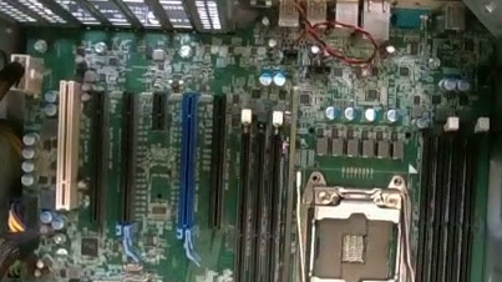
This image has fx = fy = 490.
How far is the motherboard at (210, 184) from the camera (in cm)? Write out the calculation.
Real size: about 31.8 cm
Opposite edges: (23, 187), (485, 181)
Size in the image = sqrt((485 - 23)^2 + (187 - 181)^2) = 462 px
Distance = focal length * real size / size in the image = 490 * 31.8 / 462 = 33.7 cm
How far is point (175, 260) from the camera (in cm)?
33.9
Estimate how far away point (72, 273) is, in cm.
33.9
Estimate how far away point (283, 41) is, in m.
0.334
